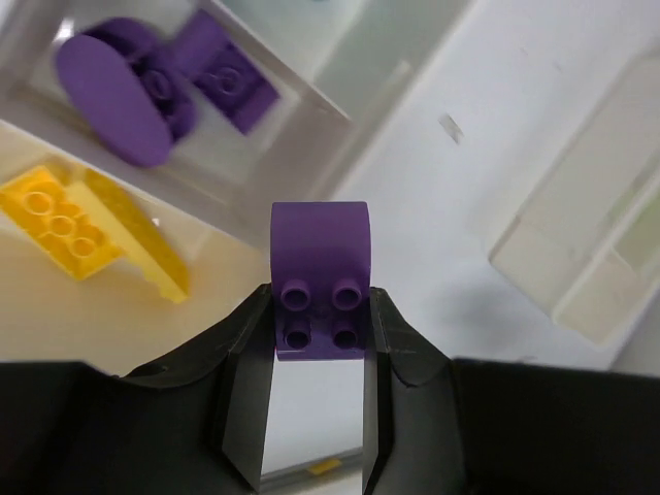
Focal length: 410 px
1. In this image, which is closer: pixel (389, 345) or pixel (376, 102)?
Pixel (389, 345).
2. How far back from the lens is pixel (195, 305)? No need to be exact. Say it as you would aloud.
Ten inches.
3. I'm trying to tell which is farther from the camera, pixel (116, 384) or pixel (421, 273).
Pixel (421, 273).
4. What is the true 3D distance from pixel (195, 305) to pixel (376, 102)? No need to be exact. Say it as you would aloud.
Six inches.
